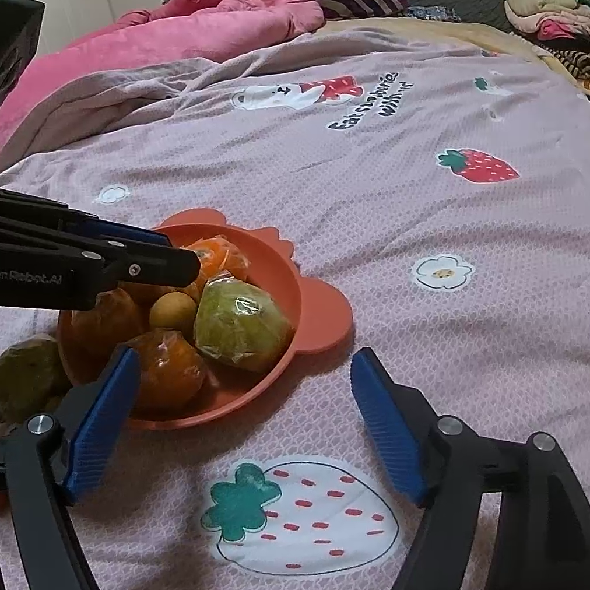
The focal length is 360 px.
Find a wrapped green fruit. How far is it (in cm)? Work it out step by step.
Pixel: (242, 324)
Endpoints: (198, 305), (286, 349)
Apparent span = sqrt((286 - 198)^2 + (349 - 305)^2) = 98 px
Physical span: about 4.4 cm
Distance = focal length * physical span / apparent span = 360 * 4.4 / 98 = 16.2 cm
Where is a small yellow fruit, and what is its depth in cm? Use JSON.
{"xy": [171, 309], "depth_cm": 18.2}
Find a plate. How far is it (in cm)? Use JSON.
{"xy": [323, 320], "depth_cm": 15.9}
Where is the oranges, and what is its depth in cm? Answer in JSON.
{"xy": [166, 371], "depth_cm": 14.8}
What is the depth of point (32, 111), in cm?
38.0
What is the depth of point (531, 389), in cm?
11.9
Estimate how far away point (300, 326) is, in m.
0.16
